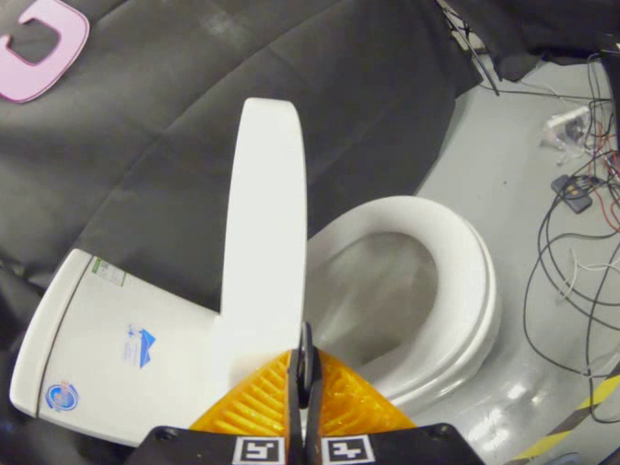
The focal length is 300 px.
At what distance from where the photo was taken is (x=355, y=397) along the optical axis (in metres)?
0.094

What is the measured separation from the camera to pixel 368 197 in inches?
33.79

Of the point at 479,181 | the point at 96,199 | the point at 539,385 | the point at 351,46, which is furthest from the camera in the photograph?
the point at 479,181

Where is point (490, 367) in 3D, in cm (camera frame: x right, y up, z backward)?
(36.8, -31.2, -47.4)

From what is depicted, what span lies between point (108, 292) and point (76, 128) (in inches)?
16.71

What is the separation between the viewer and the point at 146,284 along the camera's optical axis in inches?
18.66

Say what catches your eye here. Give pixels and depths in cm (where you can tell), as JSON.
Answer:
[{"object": "white toilet lid", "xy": [263, 226], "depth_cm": 13.4}, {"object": "white seat ring", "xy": [462, 291]}, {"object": "tank", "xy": [107, 346], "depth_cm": 31.7}]

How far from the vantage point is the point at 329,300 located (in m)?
0.473

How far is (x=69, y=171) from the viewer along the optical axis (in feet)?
1.656

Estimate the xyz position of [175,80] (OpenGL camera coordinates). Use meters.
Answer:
(-0.287, 0.377, -0.526)

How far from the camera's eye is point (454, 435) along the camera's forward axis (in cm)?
6.0

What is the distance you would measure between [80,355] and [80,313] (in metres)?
0.076

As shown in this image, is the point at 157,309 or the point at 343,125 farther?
the point at 343,125

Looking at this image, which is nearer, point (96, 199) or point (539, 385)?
point (539, 385)

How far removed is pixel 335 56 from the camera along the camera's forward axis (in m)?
0.635

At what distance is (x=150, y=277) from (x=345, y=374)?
0.715 meters

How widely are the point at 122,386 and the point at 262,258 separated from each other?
347 mm

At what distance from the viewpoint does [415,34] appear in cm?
69.5
